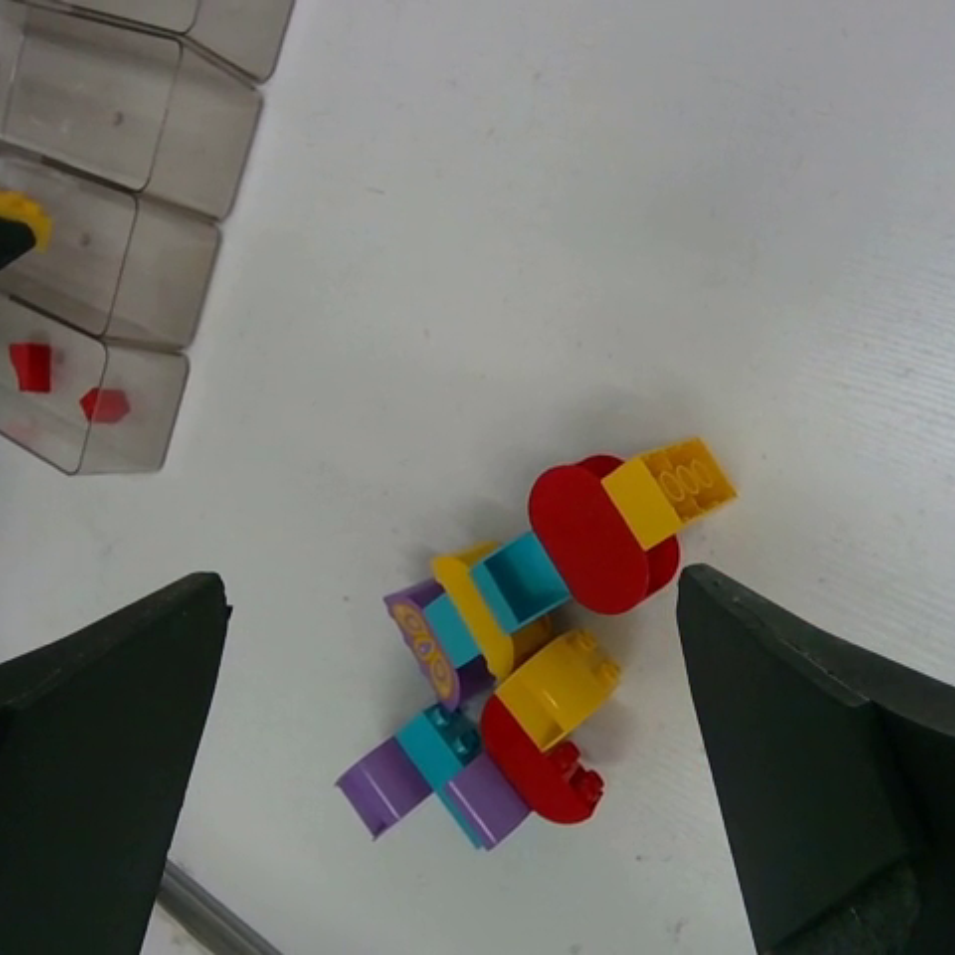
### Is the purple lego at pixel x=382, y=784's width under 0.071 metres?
yes

